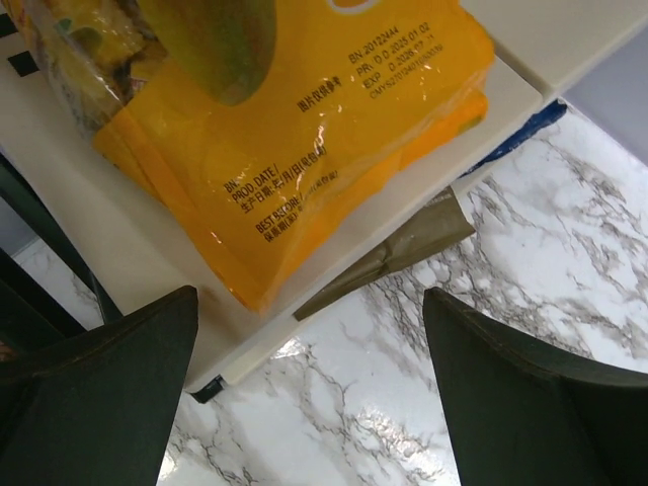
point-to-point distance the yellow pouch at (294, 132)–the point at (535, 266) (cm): 42.1
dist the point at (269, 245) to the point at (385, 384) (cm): 29.8
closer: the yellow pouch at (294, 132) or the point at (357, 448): yellow pouch at (294, 132)
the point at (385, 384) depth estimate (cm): 38.6
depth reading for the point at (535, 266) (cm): 45.7
